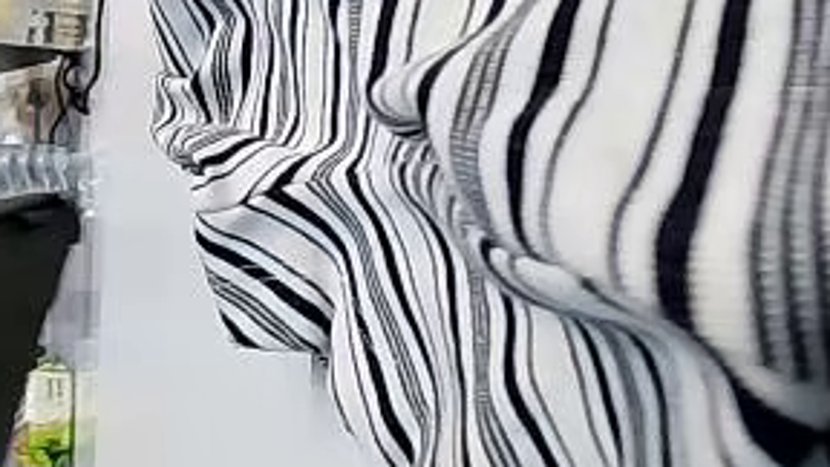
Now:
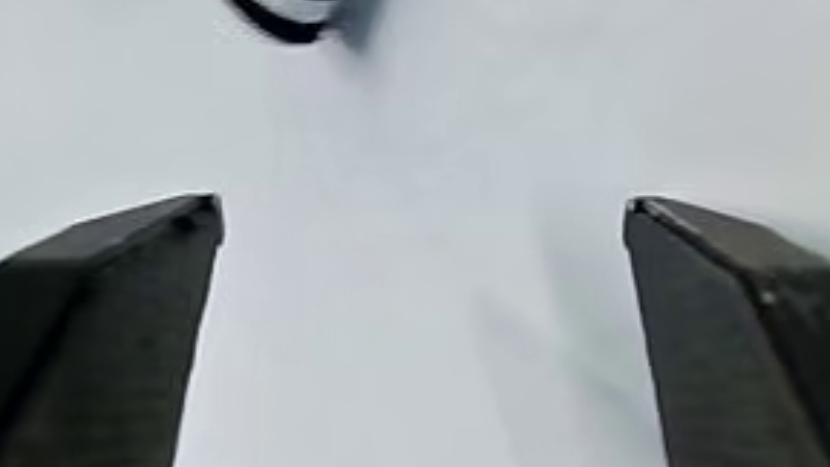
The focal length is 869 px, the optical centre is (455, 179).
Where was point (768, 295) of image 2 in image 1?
on the gripper
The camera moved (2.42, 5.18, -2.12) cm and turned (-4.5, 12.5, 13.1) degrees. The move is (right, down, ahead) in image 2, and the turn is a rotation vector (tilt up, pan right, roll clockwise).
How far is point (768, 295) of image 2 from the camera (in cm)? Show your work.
Same point in image 1: it moves with the camera, so can't triangulate
Estimated depth ≈ 6.7 cm
